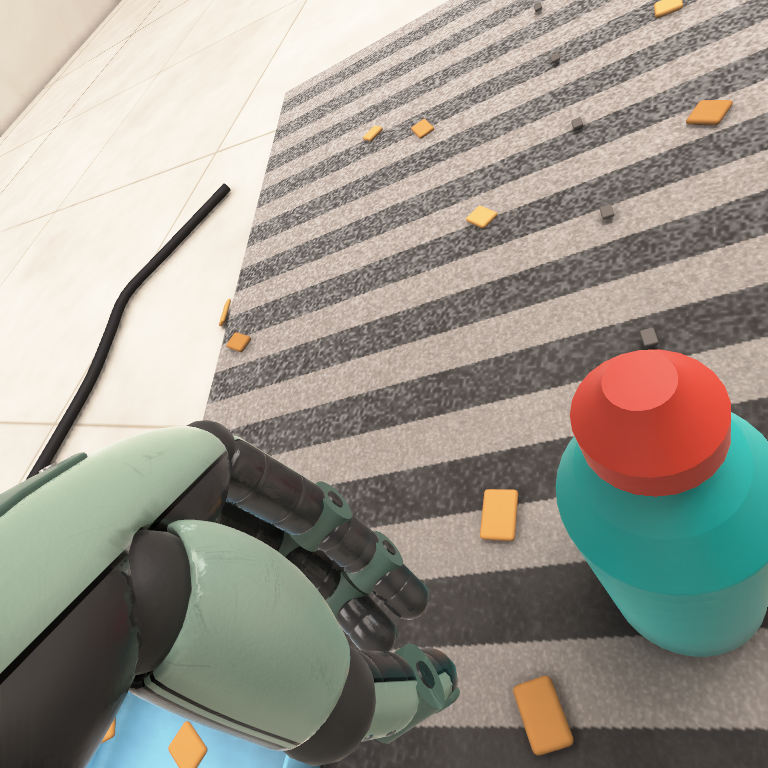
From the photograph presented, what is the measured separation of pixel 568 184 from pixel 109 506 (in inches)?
17.50

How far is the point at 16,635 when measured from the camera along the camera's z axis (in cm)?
5.2

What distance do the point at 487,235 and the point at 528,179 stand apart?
6.5 centimetres

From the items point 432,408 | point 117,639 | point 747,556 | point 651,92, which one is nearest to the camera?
point 117,639

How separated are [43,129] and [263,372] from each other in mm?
1741

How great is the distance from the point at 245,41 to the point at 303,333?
96.2cm

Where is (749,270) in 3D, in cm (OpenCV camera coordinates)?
(22.1, -6.9, 32.2)

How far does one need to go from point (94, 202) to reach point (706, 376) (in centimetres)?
117.2

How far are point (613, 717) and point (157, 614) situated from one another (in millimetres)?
249

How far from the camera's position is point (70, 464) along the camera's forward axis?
0.271 feet

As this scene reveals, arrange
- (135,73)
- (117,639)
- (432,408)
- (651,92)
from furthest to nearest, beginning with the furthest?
(135,73)
(651,92)
(432,408)
(117,639)

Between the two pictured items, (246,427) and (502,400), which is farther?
(246,427)

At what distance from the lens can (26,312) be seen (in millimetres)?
898

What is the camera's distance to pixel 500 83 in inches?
22.07

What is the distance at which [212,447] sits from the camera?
105 millimetres

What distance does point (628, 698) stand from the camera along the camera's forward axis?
24.2 cm

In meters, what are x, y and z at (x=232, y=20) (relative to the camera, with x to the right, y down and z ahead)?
(-0.365, -0.876, 1.284)

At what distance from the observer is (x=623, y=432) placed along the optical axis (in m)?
0.124

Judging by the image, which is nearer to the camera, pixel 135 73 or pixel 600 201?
pixel 600 201

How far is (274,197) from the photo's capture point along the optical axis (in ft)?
2.190

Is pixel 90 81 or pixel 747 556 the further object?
pixel 90 81

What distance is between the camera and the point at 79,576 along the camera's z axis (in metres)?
0.061

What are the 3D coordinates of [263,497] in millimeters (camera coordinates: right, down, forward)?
(-28, 27, 125)
